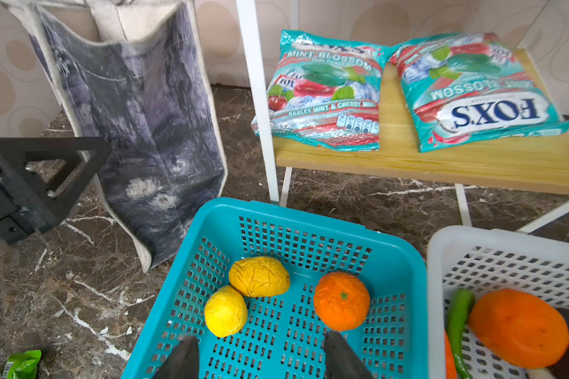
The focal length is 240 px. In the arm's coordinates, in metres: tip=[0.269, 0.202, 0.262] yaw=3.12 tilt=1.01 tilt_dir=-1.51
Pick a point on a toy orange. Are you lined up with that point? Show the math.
Toy orange: at (341, 301)
Where the gripper would land if lowered vertically: (284, 357)
Gap right in the image ≈ 0.073 m
Gap up in the image ≈ 0.054 m
Image right, in the arm's axes = (cos(yaw), sin(yaw)) = (cos(3.12), sin(3.12)) = (-1.000, 0.022)
Image up, in the arm's axes = (-sin(yaw), cos(yaw)) = (-0.022, -1.000)
Move = gap right · image right + gap up · image up = 0.073 · (-1.000, 0.022) + 0.054 · (-0.022, -1.000) = (-0.074, -0.052) m
Goal = tip + move = (0.269, 0.202) + (-0.074, -0.052) = (0.195, 0.150) m
Length of the move = √((-0.074)² + (-0.052)²) = 0.090 m
Lined up (within 0.02 m)? 0.090 ≥ 0.02, so no
